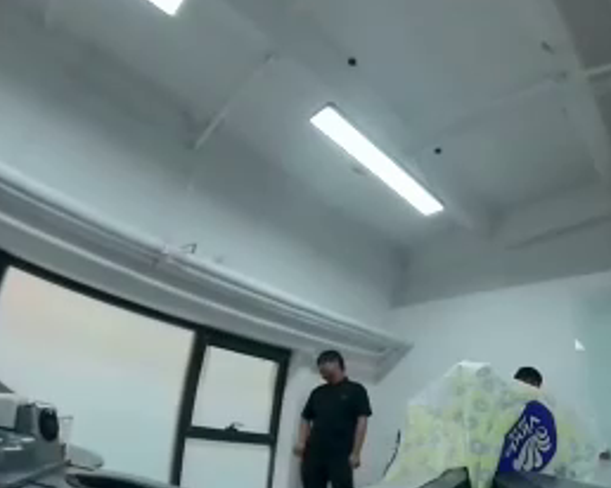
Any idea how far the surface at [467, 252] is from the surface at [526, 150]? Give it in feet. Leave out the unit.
4.5
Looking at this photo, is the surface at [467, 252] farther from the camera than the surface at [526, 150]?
yep
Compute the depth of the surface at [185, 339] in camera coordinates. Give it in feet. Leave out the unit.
10.7
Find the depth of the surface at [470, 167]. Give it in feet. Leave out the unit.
10.1
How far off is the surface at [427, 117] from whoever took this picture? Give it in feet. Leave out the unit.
9.0
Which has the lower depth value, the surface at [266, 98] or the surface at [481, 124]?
surface at [481, 124]
